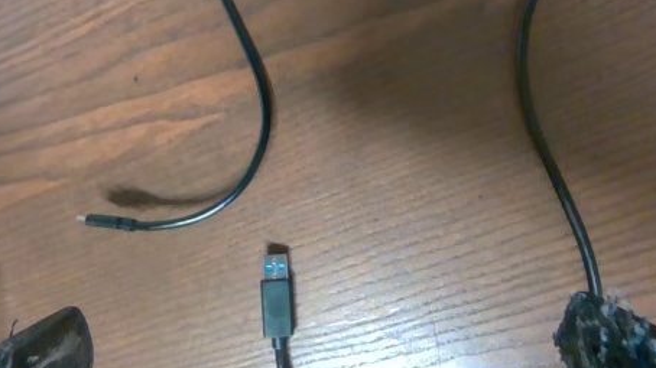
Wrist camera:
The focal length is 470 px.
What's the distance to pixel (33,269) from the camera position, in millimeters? 263 millimeters.
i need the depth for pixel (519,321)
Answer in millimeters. 210 millimeters.
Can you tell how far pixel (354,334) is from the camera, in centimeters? 22.4 centimeters.
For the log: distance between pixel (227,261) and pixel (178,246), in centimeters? 2.9 centimeters.
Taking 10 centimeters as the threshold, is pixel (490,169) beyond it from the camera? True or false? True.
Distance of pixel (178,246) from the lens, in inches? 9.6 inches.
